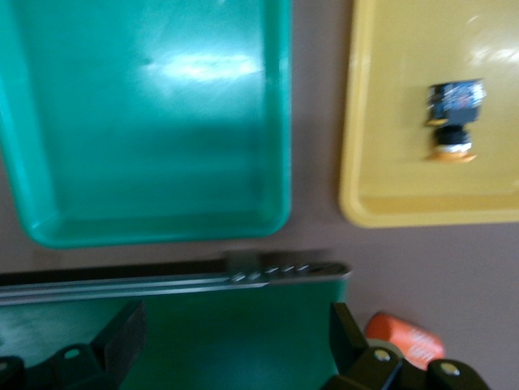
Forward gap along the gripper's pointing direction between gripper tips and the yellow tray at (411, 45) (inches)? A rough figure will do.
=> Something like 6 inches.
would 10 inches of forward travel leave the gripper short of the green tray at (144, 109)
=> No.
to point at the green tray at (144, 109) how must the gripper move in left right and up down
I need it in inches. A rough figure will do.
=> Shift 4 inches left and 5 inches up.
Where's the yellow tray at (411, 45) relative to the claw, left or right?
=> Right for the yellow tray at (411, 45).
